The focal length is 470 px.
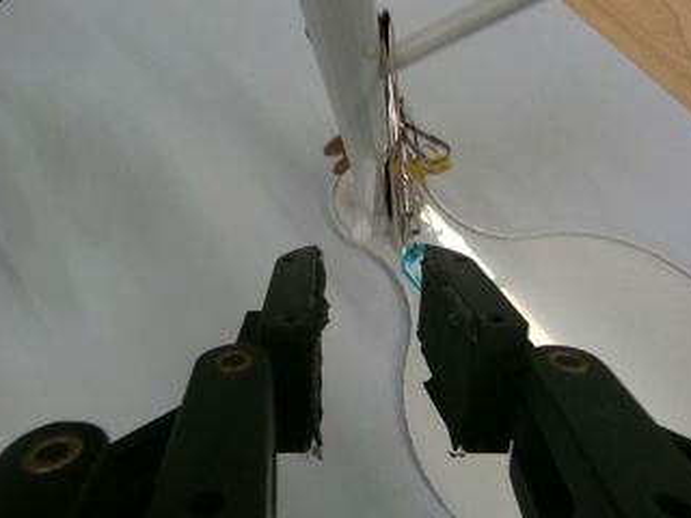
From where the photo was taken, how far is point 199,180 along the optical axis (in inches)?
12.07

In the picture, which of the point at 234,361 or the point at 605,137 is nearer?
the point at 234,361

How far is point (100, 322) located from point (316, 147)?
179 millimetres

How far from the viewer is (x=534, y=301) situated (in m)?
0.248

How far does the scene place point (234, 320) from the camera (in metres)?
0.282

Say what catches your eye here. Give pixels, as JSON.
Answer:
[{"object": "small turquoise ring-shaped clip", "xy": [409, 262]}]

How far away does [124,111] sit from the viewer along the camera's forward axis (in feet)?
1.074

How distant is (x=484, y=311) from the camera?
0.079m

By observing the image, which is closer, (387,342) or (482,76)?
(387,342)

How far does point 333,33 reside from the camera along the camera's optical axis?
0.408ft

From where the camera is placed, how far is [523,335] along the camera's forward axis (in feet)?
0.248

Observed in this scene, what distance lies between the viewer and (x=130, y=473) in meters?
0.062

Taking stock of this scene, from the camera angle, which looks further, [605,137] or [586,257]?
[605,137]

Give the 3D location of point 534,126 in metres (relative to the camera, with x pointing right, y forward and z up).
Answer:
(0.111, 0.279, 0.078)

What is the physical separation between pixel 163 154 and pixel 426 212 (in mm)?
182

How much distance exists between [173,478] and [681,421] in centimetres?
25.5

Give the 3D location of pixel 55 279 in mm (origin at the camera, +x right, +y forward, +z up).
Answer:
(-196, 308, -14)

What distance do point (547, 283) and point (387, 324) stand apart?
3.45 inches
